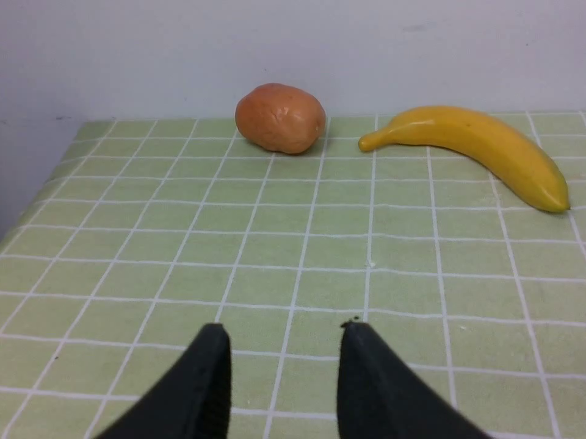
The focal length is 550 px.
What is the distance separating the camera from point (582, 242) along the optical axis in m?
0.385

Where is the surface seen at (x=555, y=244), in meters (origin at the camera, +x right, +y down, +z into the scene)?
(0.180, 0.017, 0.386)

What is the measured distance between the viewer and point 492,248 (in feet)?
1.269

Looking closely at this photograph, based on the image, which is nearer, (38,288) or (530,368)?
(530,368)

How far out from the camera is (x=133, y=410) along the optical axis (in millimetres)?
80

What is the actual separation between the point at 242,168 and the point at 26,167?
0.330 meters

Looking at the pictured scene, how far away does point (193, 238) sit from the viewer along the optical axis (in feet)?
1.378

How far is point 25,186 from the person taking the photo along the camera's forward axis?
2.269 ft

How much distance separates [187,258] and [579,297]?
0.852 ft

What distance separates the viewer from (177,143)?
549 mm

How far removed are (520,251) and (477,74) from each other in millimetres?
214

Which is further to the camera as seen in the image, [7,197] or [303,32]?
[7,197]

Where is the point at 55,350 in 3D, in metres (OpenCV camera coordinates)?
(-0.146, 0.081, 0.336)

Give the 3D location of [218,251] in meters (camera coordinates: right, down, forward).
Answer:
(-0.055, 0.024, 0.404)

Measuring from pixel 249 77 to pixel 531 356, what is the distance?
37.3 centimetres

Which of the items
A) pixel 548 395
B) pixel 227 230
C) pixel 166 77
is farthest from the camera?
pixel 166 77

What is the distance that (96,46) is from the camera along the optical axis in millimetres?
555

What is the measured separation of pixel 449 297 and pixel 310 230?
11.6cm

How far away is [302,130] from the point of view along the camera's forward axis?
48.5 cm

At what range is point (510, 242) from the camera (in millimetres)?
390

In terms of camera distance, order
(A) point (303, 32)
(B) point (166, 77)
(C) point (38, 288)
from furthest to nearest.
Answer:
(B) point (166, 77) → (A) point (303, 32) → (C) point (38, 288)

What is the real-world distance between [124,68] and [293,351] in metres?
0.381

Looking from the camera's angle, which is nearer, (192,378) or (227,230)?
(192,378)
